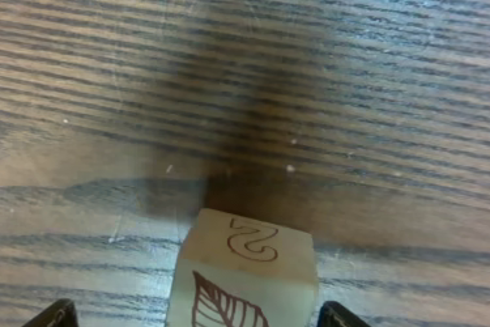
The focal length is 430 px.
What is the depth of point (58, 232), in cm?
13.0
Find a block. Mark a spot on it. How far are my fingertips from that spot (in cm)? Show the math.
Where the fingertips would meet: pixel (194, 324), depth ≈ 9.5 cm
Block: pixel (243, 293), depth ≈ 9.0 cm
Forward = object depth − fingertip depth = 9.0 − 9.5 = -0.5 cm
Right of the fingertips ≈ 1.0 cm
Down from the fingertips ≈ -0.8 cm
Distance = √(forward² + right² + down²) = √((-0.5)² + 1.0² + (-0.8)²) = 1.4 cm
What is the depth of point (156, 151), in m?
0.117
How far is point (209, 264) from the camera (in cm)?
9.1
